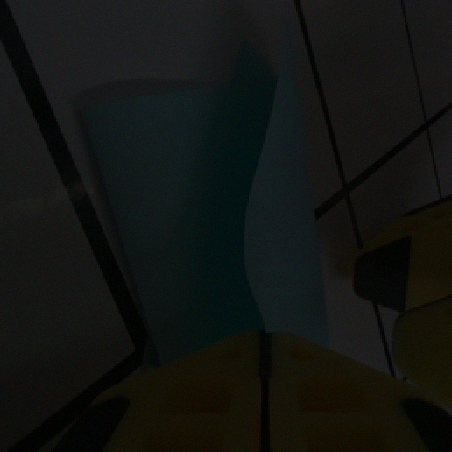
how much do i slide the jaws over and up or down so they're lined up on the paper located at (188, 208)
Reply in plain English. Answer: To point right at the paper located at (188, 208), I need to shift 1.9 cm to the left and 2.4 cm up.
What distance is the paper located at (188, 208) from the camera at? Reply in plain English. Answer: The estimated depth of the paper located at (188, 208) from the camera is 10.5 cm.
